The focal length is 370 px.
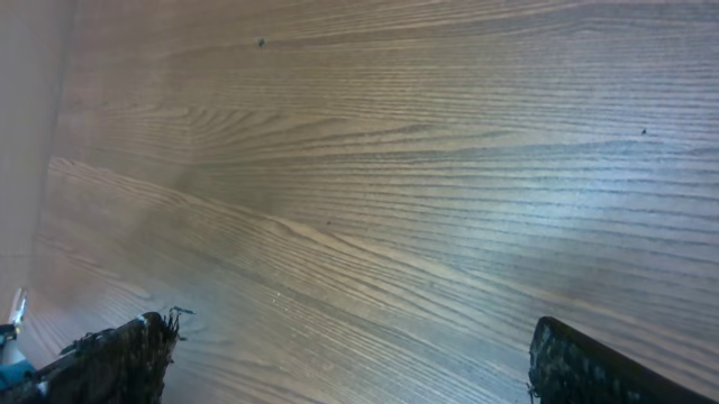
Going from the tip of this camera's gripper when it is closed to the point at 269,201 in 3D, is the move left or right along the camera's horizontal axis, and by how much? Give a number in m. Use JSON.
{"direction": "left", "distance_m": 0.104}

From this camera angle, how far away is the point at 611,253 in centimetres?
25.8

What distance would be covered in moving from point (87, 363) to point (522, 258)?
0.286 metres

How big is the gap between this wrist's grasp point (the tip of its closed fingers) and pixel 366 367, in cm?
28.6

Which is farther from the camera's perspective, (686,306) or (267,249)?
(267,249)

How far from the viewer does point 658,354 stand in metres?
0.240

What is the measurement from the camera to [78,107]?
728mm

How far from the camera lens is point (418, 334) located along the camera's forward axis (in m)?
0.327

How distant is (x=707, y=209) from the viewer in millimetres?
234

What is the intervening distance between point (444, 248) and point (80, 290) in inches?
27.13

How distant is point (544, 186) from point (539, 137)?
0.040 metres

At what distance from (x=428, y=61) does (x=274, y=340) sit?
340 millimetres

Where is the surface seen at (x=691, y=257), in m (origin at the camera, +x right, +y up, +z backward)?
(0.219, -0.038, -0.236)

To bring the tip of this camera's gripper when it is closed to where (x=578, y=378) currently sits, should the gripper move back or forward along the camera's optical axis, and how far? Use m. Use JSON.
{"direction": "back", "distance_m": 0.018}

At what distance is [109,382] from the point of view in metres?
0.070

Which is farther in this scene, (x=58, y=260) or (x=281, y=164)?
(x=58, y=260)

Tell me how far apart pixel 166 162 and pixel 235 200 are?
0.555ft

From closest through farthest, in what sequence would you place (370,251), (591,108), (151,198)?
(591,108), (370,251), (151,198)

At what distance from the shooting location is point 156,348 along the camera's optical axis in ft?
0.282

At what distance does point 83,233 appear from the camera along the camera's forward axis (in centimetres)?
67.3

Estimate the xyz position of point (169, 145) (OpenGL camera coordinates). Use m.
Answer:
(-0.285, 0.083, -0.551)

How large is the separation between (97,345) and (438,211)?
28.5cm

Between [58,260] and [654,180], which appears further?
[58,260]

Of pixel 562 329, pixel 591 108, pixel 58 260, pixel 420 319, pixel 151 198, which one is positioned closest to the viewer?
pixel 562 329

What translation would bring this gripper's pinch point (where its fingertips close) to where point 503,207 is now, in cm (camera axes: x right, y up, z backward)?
(12.1, 2.9, -20.3)

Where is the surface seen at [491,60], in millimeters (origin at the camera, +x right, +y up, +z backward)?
(117, 121, -313)

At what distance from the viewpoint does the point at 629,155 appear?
257 millimetres
